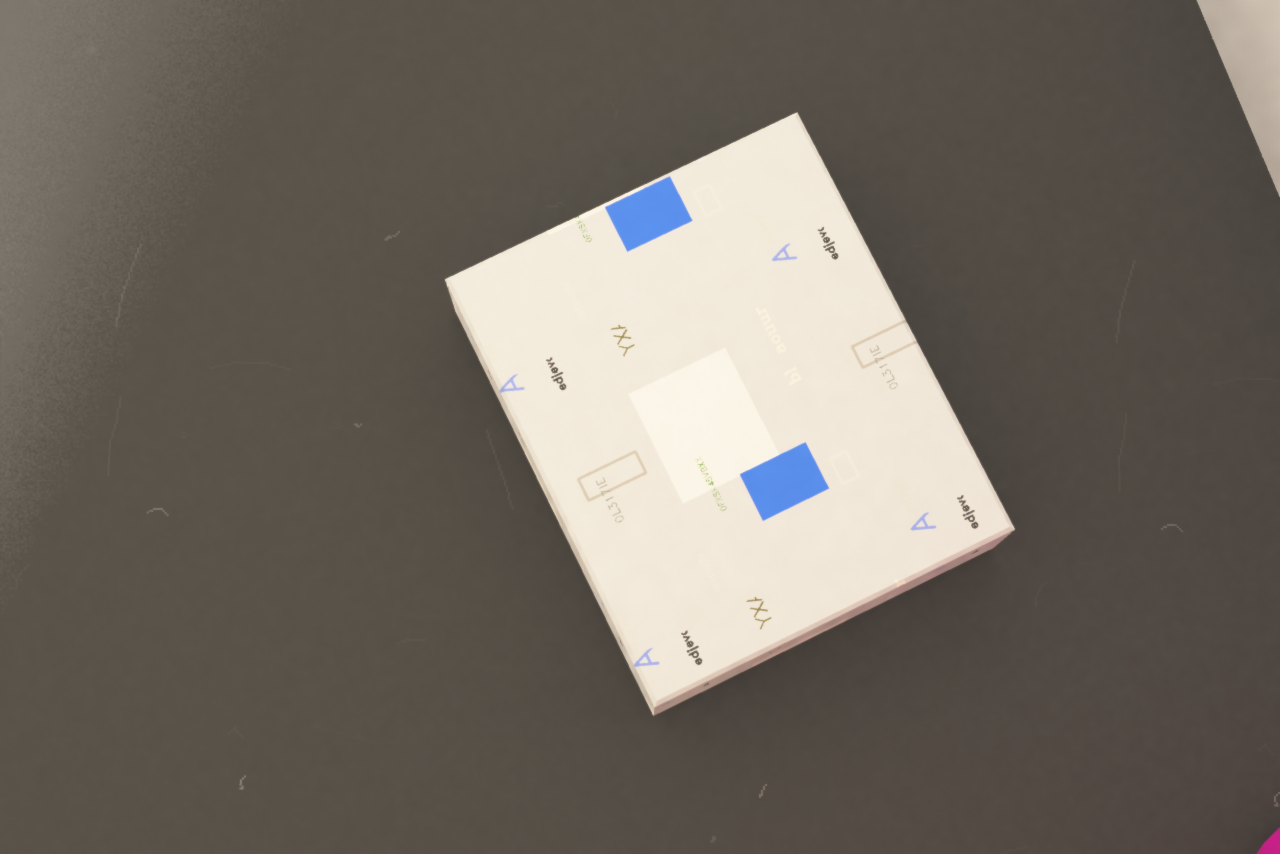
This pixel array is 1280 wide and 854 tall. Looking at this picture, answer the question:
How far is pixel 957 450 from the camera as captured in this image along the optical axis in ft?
1.413

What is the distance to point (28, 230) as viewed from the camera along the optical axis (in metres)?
0.466

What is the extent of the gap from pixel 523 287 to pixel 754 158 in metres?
0.048

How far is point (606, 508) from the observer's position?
0.429m

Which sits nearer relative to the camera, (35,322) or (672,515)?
(672,515)

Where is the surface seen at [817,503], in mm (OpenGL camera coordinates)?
(32, -14, -429)

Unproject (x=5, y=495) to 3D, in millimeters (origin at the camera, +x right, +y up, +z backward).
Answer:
(-120, -13, -457)

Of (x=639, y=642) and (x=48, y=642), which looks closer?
(x=639, y=642)

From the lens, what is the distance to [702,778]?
17.63 inches

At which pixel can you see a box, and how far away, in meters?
(727, 412), 0.432 meters

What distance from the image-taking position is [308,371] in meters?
0.461

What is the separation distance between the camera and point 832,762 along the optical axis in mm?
448

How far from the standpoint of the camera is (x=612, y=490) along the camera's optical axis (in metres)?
0.429

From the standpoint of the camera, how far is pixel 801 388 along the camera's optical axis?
17.03 inches

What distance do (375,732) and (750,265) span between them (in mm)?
111

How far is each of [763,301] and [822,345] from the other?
0.013 m

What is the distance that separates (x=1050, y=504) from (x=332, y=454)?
0.448ft

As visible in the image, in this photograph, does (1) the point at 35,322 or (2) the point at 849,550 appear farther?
(1) the point at 35,322
